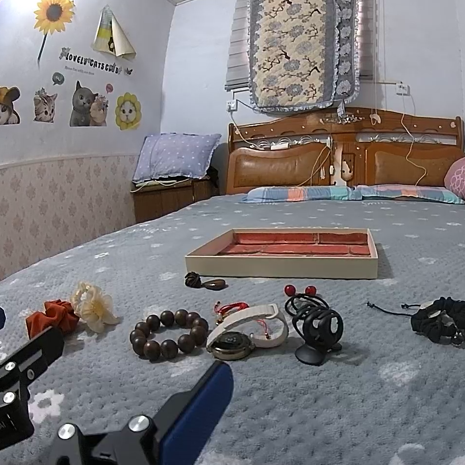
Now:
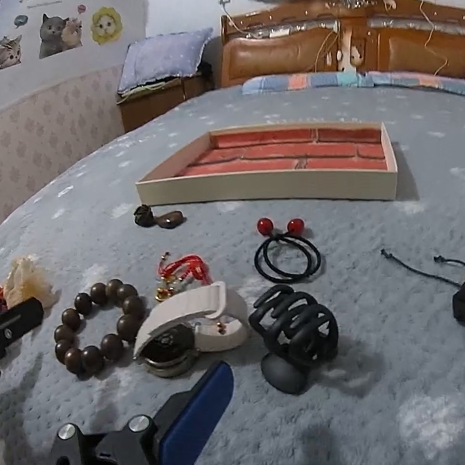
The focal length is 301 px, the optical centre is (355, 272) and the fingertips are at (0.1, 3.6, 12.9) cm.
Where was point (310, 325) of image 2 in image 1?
[328, 318]
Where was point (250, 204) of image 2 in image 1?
[275, 280]
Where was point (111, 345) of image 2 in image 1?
[187, 341]
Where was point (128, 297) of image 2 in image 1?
[196, 319]
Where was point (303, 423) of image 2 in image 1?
[322, 376]
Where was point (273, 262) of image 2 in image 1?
[297, 309]
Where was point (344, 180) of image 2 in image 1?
[341, 263]
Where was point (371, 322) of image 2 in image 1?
[362, 335]
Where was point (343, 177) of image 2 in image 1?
[340, 261]
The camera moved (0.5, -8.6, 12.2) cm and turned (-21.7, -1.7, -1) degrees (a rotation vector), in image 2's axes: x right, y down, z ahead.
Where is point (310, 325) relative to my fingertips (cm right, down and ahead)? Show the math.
Same point in image 1: (328, 318)
Lens distortion: small
Without the rotation = (328, 318) rotated by (21.7, 1.7, 1) degrees = (337, 202)
Shift in y = 202 − 325 = -123 px
Pixels from centre = 202 − 272 = -70 px
Depth = (focal length × move down − pixels from centre × move ahead) ÷ shift = (301 × (-8.6) − (-70) × 12.2) ÷ (-123) = (-2588.6 − (-854)) ÷ (-123) = -1734.6 ÷ (-123) = 14.1 cm
Right of the camera = (x − centre x) × depth ÷ focal length = (310 − 355) × 14.1 ÷ 301 = -2.1 cm
Down from the camera = (y − centre y) × depth ÷ focal length = (325 − 272) × 14.1 ÷ 301 = 2.5 cm
Offset = (right, down, depth) − fingertips = (-2.1, 2.5, 14.1) − (0.1, 3.6, 12.9) = (-2.2, -1.1, 1.2) cm
Would closing now pinch that exact spot? maybe
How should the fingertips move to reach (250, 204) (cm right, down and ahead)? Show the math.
Same point in image 1: (275, 280)
Lens distortion: too large to triangulate
Estimated depth ≈ 31.2 cm
Right of the camera ≈ -11.6 cm
Down from the camera ≈ -7.5 cm
Offset = (right, down, depth) − fingertips = (-11.6, -7.5, 31.2) − (0.1, 3.6, 12.9) = (-11.7, -11.1, 18.3) cm
Would closing now pinch that exact spot? no
